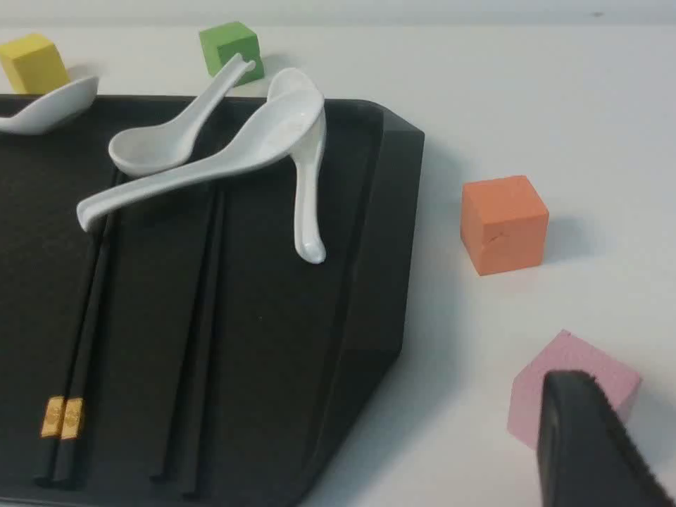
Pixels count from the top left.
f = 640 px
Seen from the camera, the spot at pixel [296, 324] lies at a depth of 0.304 metres.
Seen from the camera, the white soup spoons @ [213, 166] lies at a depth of 0.383 metres.
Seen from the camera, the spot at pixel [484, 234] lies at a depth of 0.303 metres.
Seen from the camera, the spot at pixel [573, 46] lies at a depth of 0.500 metres.
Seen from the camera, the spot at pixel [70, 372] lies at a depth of 0.295 metres.
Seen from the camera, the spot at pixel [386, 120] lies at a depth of 0.412 metres.
